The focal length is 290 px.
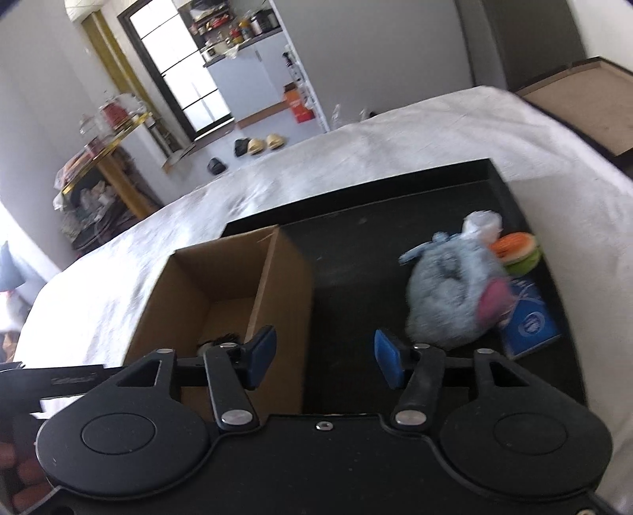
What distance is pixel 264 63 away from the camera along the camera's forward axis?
2.043m

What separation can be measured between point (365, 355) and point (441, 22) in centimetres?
162.2

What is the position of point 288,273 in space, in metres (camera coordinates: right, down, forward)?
(-0.033, 0.012, 0.260)

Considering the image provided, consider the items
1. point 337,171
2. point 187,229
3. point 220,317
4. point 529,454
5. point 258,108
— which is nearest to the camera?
point 529,454

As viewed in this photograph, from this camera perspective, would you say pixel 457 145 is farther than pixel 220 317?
Yes

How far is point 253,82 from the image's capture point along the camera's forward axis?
2.164 meters

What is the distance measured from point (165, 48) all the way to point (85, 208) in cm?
211.3

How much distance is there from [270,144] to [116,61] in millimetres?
2201

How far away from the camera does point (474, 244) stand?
8.46 inches

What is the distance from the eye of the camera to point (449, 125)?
465 mm

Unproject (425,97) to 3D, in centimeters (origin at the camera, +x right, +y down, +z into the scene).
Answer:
(54.2, -88.7, 136.0)

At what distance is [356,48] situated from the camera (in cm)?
116.3

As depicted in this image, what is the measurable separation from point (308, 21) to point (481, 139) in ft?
3.854

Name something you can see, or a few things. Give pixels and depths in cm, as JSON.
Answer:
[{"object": "black tray", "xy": [356, 254], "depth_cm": 34.0}, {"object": "grey-blue plush", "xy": [451, 293], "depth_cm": 20.1}, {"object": "blue packet", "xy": [530, 325], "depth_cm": 19.1}]

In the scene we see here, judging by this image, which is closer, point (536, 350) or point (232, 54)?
point (536, 350)

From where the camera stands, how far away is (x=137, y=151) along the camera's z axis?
1419 mm

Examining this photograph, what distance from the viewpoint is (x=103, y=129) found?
2.663 ft

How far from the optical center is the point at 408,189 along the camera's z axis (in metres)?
0.365
